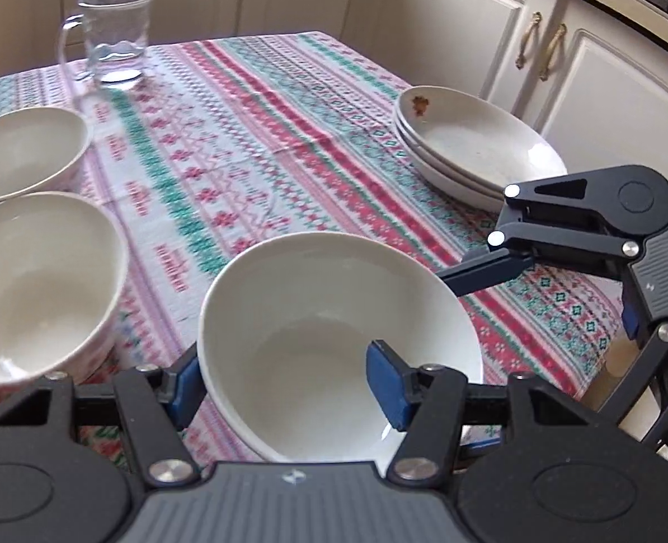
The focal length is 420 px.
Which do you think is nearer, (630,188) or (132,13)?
(630,188)

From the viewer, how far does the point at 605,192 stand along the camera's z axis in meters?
0.152

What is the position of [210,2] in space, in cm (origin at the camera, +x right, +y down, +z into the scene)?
(-30.0, -68.3, 86.6)

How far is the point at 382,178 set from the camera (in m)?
0.349

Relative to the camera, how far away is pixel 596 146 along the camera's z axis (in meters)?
0.740

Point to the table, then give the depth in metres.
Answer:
(243, 142), 0.342 metres

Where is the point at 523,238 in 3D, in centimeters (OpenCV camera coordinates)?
(8.0, -1.3, 16.2)

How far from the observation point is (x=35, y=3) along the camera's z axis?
58.4 cm

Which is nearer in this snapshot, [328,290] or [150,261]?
[328,290]

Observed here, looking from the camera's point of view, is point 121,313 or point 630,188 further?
point 121,313

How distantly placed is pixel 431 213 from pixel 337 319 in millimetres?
182

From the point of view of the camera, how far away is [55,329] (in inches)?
7.31

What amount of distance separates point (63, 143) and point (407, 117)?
29.9 cm

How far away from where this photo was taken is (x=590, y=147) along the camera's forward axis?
751 millimetres

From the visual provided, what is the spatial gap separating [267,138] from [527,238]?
0.258 m

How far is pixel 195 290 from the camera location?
0.231 meters

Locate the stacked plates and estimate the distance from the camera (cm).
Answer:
[471,142], 41.7 cm

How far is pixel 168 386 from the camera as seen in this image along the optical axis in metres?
0.102

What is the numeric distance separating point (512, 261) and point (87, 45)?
1.399ft
